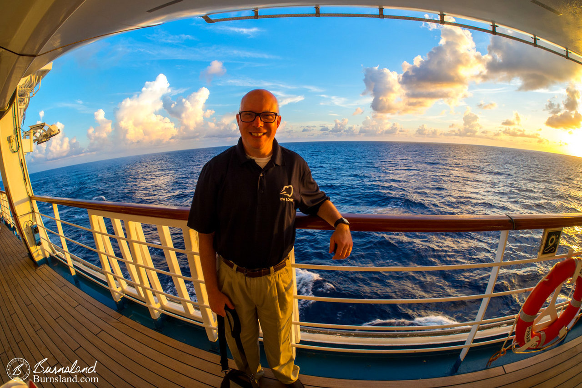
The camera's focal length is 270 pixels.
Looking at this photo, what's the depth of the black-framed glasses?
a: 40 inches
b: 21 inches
a
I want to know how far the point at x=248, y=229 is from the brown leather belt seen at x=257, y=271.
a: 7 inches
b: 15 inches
a
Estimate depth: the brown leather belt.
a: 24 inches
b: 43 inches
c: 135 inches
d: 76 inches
b
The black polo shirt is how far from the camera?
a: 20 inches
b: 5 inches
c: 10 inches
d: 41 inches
d
